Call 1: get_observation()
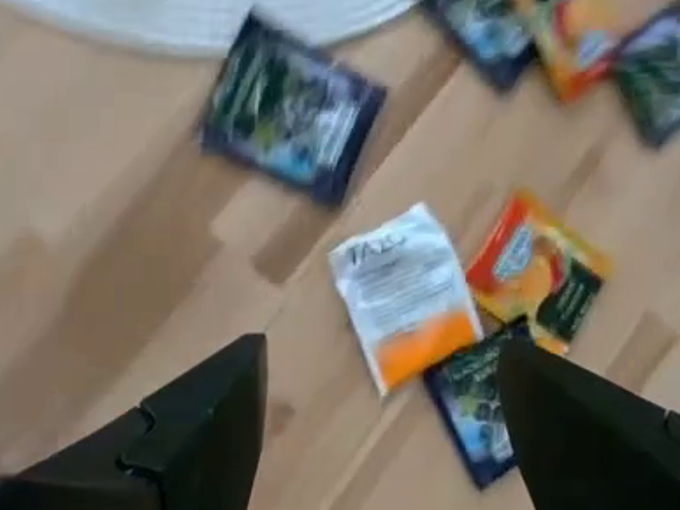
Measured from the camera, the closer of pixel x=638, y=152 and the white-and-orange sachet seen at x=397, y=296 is the white-and-orange sachet seen at x=397, y=296.
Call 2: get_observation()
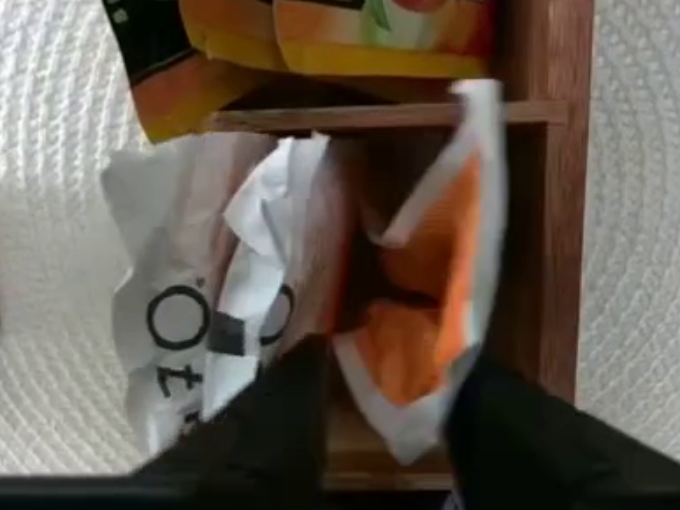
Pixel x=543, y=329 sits 117 millimetres from the camera.
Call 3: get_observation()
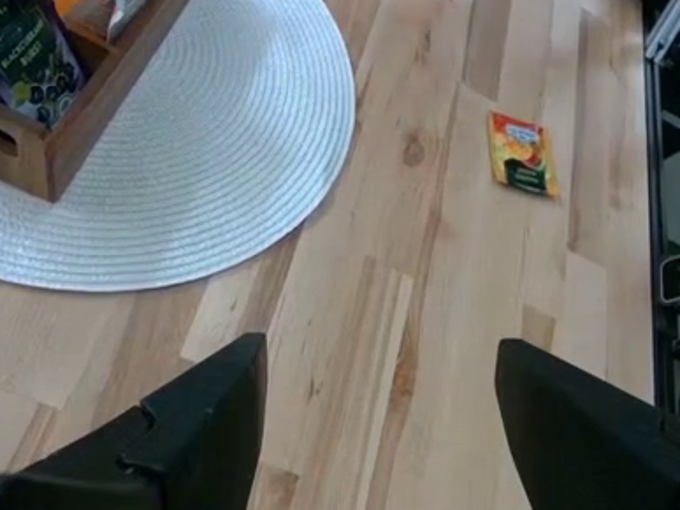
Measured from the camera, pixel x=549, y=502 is 86 millimetres away.
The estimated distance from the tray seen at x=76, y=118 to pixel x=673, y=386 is 486 millimetres.
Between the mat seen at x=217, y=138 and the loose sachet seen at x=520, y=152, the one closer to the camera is the mat.
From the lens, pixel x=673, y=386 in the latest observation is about 467 millimetres away.
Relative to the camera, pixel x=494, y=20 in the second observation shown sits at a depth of 128 millimetres.
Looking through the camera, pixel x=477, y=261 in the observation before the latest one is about 81 millimetres away.
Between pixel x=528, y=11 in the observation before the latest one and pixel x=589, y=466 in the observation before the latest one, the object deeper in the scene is pixel x=528, y=11 in the observation before the latest one.
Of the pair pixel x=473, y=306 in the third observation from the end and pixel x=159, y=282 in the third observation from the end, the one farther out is pixel x=473, y=306 in the third observation from the end.
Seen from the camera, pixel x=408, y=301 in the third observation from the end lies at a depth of 284 millimetres.
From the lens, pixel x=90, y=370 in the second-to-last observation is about 171 millimetres away.
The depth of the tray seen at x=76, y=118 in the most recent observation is 312 millimetres.
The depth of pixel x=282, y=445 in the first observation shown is 268 millimetres.
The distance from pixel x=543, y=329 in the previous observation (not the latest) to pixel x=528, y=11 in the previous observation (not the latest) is 64 millimetres.
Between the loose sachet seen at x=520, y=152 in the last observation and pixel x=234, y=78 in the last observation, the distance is 260 millimetres.
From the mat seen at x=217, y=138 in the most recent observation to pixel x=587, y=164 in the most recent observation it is 361 millimetres.
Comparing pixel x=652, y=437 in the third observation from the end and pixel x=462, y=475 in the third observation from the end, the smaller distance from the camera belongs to pixel x=652, y=437 in the third observation from the end.
